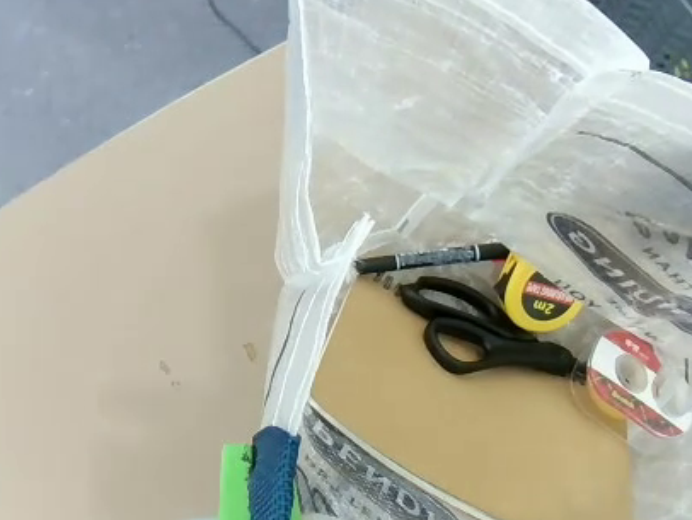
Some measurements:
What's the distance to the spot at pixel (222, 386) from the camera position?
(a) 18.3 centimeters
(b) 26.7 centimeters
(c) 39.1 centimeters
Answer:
(c) 39.1 centimeters
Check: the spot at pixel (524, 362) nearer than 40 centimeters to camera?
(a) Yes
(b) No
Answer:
(a) Yes
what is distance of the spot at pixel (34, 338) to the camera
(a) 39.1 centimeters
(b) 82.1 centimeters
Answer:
(a) 39.1 centimeters
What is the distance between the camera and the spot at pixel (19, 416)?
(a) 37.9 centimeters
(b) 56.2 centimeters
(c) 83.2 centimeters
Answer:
(a) 37.9 centimeters
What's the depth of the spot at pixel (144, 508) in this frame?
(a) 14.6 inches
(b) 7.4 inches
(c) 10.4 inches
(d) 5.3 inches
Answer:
(a) 14.6 inches
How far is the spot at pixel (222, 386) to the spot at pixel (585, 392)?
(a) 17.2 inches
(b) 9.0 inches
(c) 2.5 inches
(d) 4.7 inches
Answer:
(b) 9.0 inches
